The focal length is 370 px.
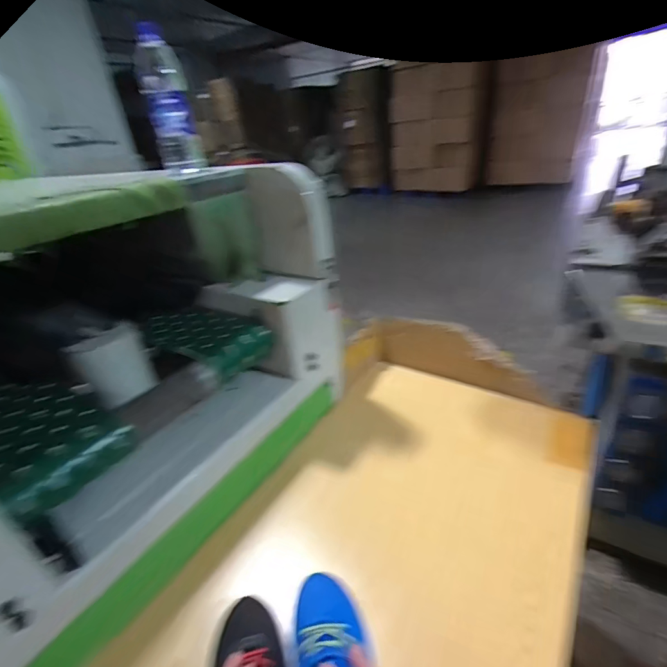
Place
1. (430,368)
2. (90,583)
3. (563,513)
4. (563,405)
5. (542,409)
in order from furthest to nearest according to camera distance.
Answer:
(563,405) → (430,368) → (542,409) → (563,513) → (90,583)

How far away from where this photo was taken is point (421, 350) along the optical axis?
0.883 meters

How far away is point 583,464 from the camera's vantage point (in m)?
0.663

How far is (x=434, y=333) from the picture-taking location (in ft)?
2.852

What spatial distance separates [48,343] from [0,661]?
2.009ft

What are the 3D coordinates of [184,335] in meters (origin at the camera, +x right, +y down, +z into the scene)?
(-0.271, 0.003, 0.677)

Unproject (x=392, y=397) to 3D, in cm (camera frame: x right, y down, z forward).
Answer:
(13.5, 14.5, 84.4)

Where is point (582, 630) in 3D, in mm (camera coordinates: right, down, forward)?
(664, 791, 992)

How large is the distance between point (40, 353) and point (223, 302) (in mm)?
444

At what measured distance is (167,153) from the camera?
2.344 feet

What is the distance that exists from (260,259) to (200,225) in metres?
0.127

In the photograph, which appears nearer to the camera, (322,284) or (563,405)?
(322,284)

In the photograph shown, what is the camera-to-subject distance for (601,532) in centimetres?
105.4

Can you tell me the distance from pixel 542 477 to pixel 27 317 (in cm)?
97.2

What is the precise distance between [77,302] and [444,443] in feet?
2.692

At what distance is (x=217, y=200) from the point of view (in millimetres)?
665

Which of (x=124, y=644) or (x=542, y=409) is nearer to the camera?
(x=124, y=644)

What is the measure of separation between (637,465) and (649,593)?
469mm

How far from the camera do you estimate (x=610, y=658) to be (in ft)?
3.087

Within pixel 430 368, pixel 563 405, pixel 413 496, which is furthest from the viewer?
pixel 563 405

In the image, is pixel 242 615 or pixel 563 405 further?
pixel 563 405

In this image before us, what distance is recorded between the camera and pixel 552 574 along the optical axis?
1.605 ft

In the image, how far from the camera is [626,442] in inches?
39.99
